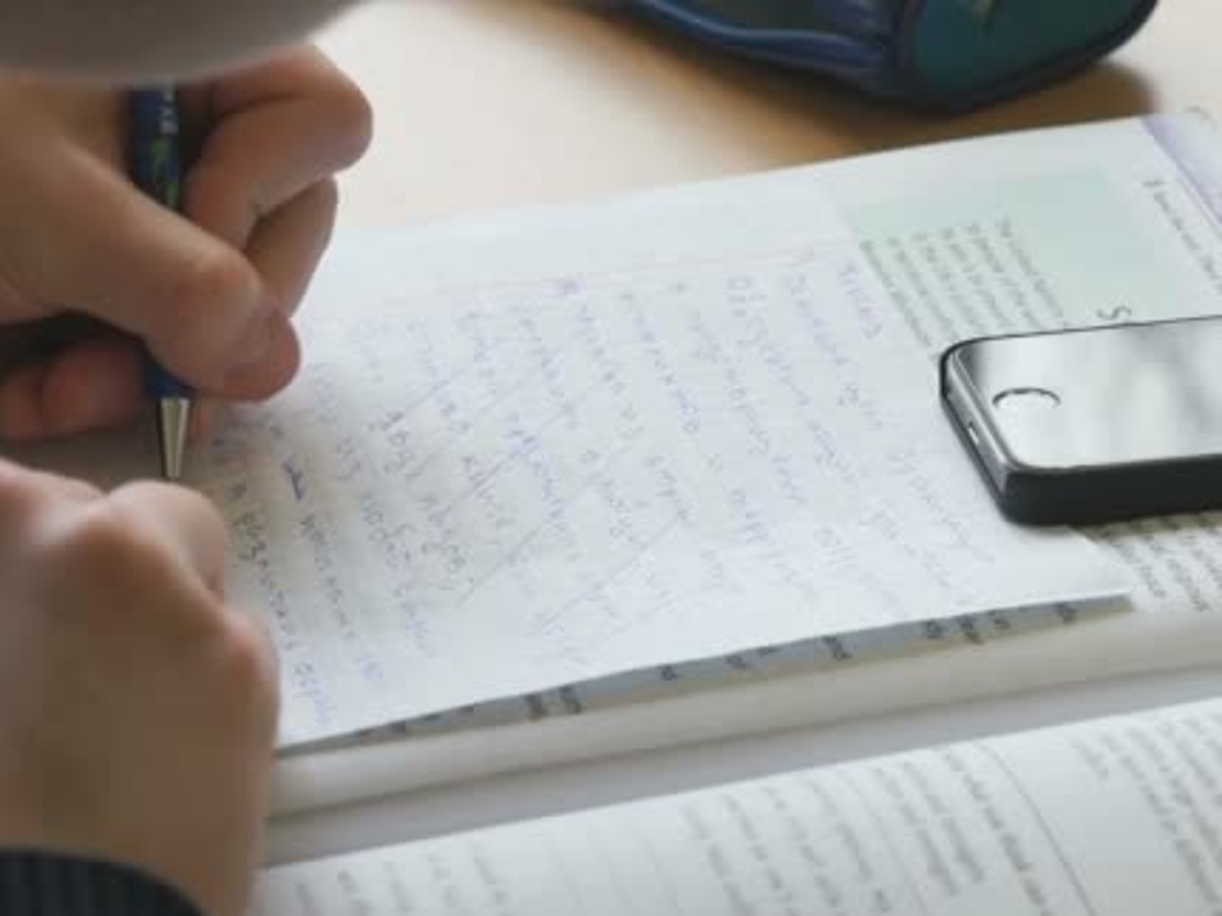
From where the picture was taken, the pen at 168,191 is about 67 centimeters away.
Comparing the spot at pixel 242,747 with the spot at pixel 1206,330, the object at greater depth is the spot at pixel 1206,330.
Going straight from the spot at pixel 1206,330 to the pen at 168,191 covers 19 centimeters.
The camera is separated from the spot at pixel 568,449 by 66 centimeters.
